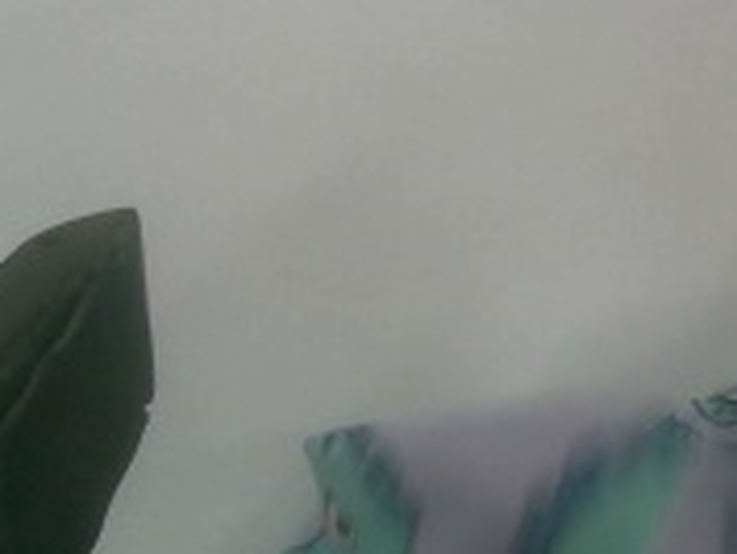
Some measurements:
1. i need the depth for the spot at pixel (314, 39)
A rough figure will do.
24 cm or so.
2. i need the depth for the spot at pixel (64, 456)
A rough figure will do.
8 cm or so.
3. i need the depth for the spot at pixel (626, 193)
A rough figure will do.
24 cm or so.
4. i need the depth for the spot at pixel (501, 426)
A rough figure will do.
20 cm or so.
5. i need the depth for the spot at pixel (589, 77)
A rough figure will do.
26 cm or so.
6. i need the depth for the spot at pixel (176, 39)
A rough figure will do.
23 cm or so.
